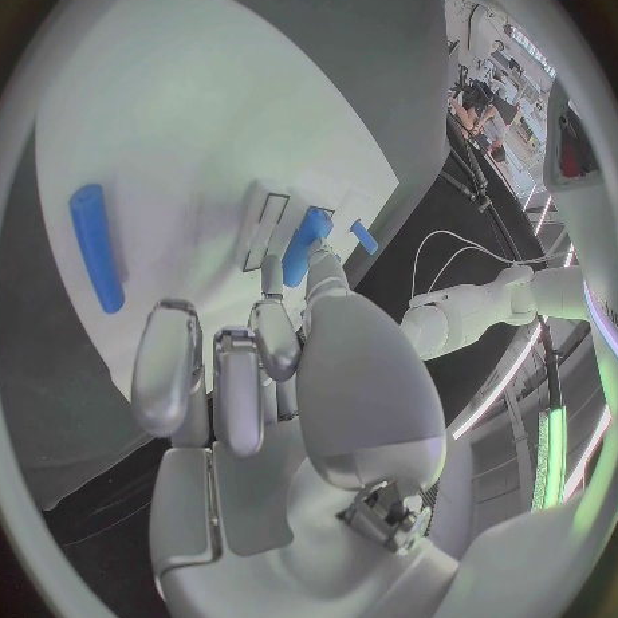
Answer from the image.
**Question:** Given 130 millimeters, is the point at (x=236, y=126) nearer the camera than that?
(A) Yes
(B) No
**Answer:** (A) Yes

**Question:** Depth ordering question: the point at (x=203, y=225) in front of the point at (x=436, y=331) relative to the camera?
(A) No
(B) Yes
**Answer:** (B) Yes

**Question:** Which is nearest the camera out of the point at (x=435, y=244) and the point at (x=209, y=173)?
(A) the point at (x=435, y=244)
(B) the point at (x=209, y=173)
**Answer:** (B) the point at (x=209, y=173)

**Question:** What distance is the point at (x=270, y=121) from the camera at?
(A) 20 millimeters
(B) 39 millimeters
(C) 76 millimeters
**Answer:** (C) 76 millimeters

